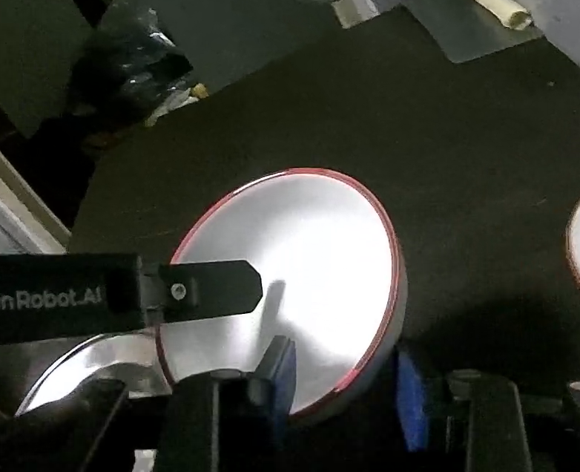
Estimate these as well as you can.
<question>Estimate the distance between the camera and point (145,35).
[A] 1.78 m
[B] 0.17 m
[C] 0.37 m
[D] 0.82 m</question>
<answer>[A]</answer>
<question>State how much farther from the camera point (1,10) is than point (253,61).
[A] 0.17 m
[B] 0.08 m
[C] 0.37 m</question>
<answer>[C]</answer>
<question>What's the additional depth of point (255,31) compared with point (552,248)?
[A] 0.52 m
[B] 0.28 m
[C] 0.94 m
[D] 0.16 m</question>
<answer>[C]</answer>
<question>how far is it point (347,96) to point (255,31)
[A] 0.24 m
[B] 0.82 m
[C] 0.45 m</question>
<answer>[B]</answer>
<question>how about point (347,96), is it farther than 0.9 m from the camera
[A] Yes
[B] No</question>
<answer>[B]</answer>
<question>What is the true 3D distance from point (253,61) to point (1,10)?
[A] 3.50 m
[B] 1.93 m
[C] 1.07 m
[D] 0.59 m</question>
<answer>[C]</answer>
